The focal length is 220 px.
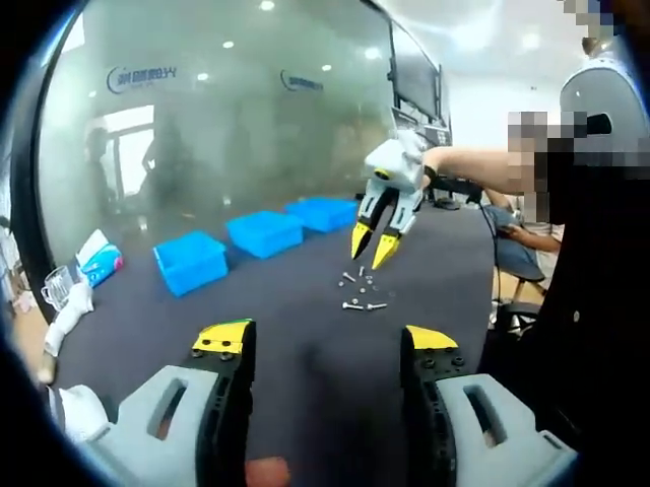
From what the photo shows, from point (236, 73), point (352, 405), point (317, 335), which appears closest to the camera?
point (352, 405)

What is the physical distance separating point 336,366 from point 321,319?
0.07m

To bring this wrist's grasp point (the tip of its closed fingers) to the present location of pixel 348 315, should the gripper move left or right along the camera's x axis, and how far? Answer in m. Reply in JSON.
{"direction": "right", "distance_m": 0.023}

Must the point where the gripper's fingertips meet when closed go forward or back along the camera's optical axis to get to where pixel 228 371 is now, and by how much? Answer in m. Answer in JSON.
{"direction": "back", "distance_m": 0.066}

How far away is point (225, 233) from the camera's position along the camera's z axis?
0.56 meters

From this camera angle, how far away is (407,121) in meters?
0.88

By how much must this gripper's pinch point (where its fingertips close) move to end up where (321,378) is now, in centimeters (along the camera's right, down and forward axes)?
(-0.7, 7.6, 3.5)

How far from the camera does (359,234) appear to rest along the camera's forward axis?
0.34m

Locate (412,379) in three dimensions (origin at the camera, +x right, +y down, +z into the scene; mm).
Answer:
(32, 57, 66)

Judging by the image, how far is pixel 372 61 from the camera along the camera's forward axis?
1.02 m

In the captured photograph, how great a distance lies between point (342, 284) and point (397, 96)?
2.362 ft

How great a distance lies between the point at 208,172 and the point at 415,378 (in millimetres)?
694

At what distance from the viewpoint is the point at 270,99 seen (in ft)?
2.14

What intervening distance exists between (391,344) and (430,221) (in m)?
0.45

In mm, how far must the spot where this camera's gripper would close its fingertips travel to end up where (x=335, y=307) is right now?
137

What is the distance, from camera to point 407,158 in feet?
0.84

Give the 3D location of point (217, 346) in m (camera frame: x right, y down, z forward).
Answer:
(-0.047, 0.046, 0.071)

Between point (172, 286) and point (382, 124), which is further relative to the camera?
point (382, 124)

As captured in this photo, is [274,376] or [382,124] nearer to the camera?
[274,376]

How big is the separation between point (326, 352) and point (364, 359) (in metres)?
0.04

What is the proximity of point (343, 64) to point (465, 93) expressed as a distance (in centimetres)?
190.9

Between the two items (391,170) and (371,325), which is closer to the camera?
(371,325)

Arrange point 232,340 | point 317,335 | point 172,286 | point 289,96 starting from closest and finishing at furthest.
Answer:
point 232,340
point 317,335
point 172,286
point 289,96

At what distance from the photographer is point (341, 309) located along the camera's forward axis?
252mm

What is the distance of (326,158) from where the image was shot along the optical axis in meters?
0.94

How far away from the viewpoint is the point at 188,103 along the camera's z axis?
1.457 ft

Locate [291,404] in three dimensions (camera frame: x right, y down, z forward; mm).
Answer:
(-32, 137, 133)
